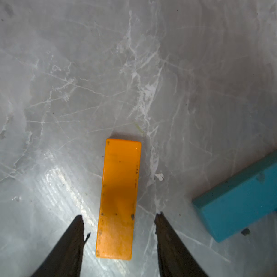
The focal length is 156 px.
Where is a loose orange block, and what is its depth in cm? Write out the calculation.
Position in the image: (119, 199)
Opposite edges: (100, 197), (136, 200)
Span in pixels = √((136 - 100)² + (200 - 197)²) = 36 px
Physical span ≈ 2.8 cm
Depth = focal length × physical span / span in pixels = 156 × 2.8 / 36 = 12.1 cm
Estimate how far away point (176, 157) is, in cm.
13.5
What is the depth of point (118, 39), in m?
0.137
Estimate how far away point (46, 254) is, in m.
0.135
